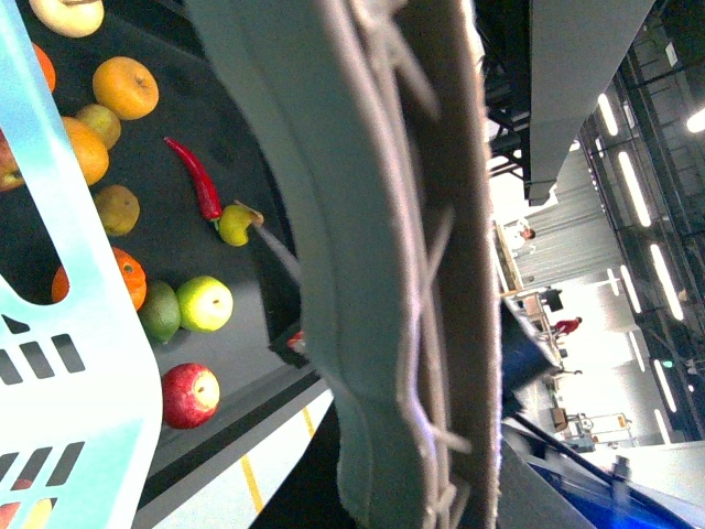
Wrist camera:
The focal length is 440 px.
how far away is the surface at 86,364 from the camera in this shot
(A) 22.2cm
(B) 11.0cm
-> (A)
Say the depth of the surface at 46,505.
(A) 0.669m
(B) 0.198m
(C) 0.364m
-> (B)
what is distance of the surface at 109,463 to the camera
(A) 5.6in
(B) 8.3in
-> (B)
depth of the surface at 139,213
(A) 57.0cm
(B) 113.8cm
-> (A)
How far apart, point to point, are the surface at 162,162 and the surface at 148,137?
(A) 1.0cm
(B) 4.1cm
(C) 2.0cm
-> (B)
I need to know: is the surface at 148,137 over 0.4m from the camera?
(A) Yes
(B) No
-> (A)
